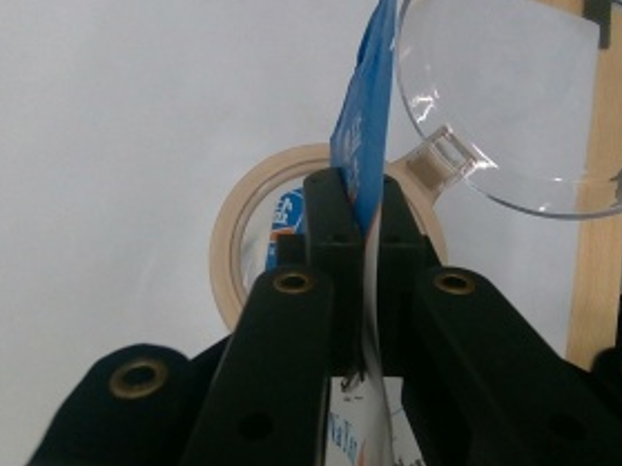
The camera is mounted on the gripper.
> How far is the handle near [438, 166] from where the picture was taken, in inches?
That's 6.4in.
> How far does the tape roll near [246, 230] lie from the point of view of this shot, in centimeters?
About 16.2cm.
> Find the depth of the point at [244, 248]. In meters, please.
It's 0.160m away.
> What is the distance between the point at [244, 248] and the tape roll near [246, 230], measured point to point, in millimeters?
Roughly 6mm.
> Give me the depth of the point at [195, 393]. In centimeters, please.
Roughly 6.2cm from the viewpoint.
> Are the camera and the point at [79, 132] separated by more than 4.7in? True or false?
true
